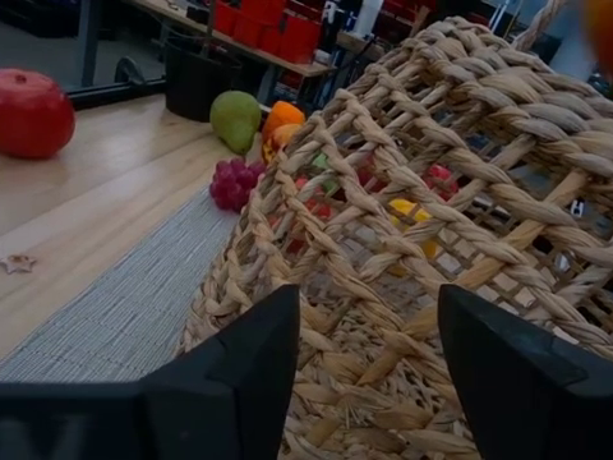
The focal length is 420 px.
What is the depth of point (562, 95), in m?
0.145
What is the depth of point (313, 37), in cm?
231.4
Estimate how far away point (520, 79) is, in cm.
14.9
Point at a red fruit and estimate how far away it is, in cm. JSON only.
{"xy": [22, 106], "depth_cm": 37.2}
